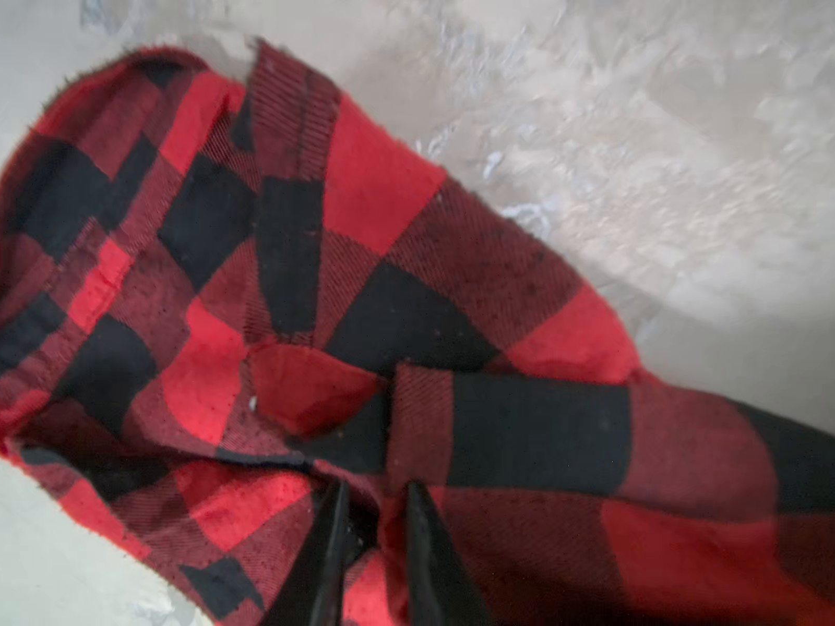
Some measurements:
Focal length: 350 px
Sideways and up-down adjustment to point the claw at the cloth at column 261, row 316? In centimetres, please.
3.6 centimetres to the left, 3.2 centimetres up

Tell me how much farther the gripper must advance to line up with the cloth. In centimetres, please.
4.1 centimetres

